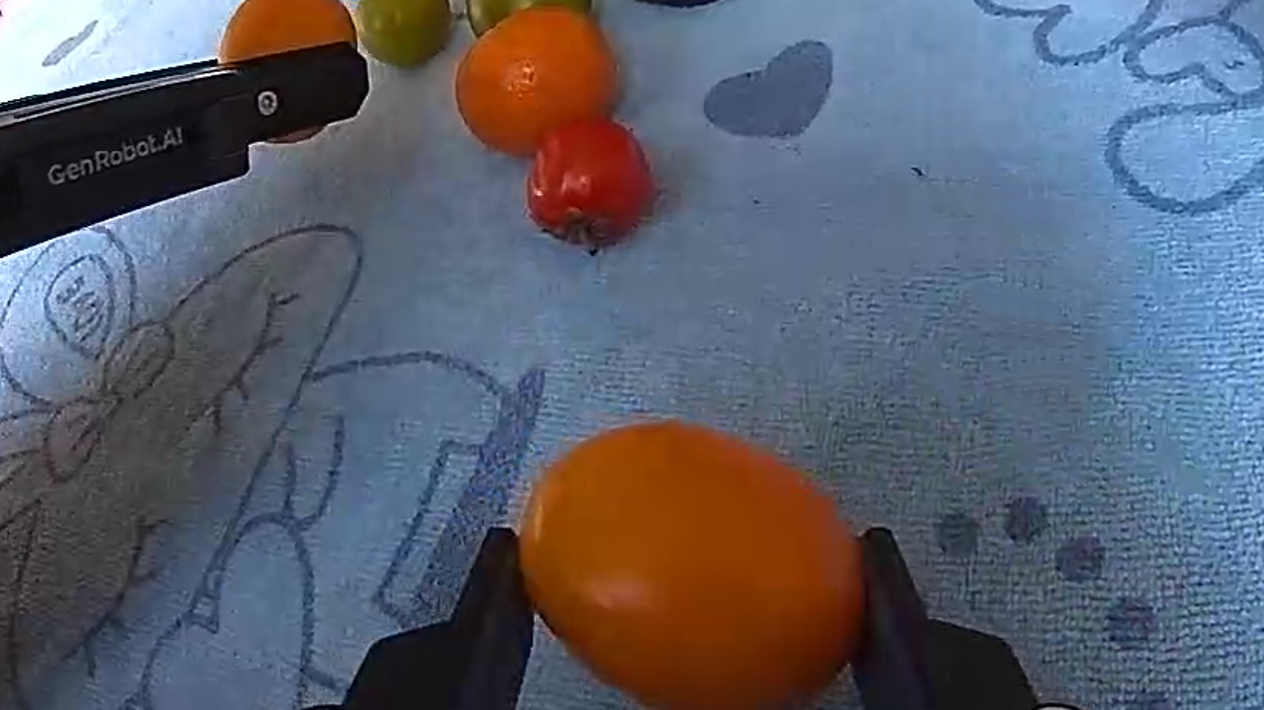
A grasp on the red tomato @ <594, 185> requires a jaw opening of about 3 cm.
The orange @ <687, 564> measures 4 cm across.
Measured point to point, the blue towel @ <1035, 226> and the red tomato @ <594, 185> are 9 cm apart.
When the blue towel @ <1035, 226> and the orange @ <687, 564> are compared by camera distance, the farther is the blue towel.
